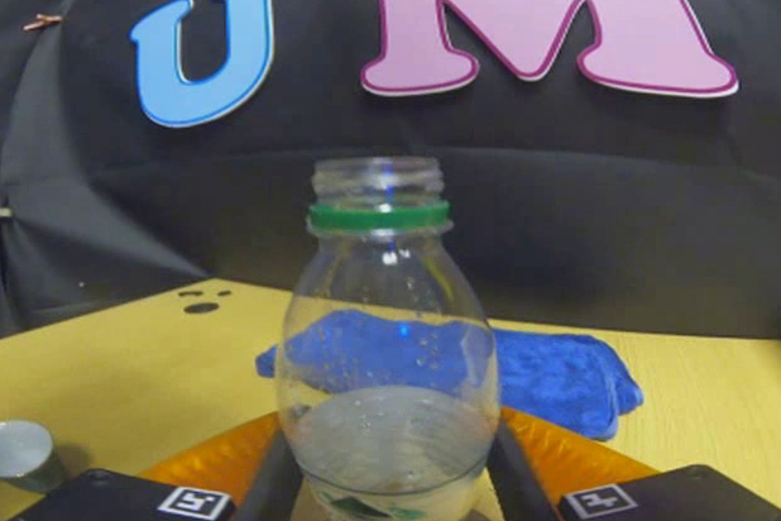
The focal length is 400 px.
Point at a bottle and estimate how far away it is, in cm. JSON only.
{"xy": [384, 355], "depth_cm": 10.1}
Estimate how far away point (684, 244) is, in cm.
31.8
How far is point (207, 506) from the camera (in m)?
0.07
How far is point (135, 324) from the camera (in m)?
0.52
